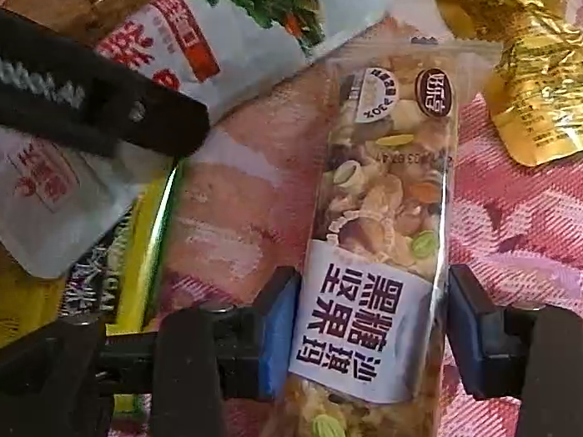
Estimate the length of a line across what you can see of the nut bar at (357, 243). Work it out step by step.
Real size ≈ 3.0 cm
Edges: (309, 237), (445, 256)
Size in pixels = √((445 − 309)² + (256 − 237)²) = 137 px
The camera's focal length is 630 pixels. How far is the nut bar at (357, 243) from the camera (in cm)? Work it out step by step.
Depth = focal length × real size ÷ size in pixels = 630 × 3.0 ÷ 137 = 13.8 cm
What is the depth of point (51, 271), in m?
0.16
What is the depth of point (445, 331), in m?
0.12
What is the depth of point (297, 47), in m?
0.20
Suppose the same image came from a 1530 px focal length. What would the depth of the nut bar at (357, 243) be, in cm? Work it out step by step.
Depth = focal length × real size ÷ size in pixels = 1530 × 3.0 ÷ 137 = 33.5 cm
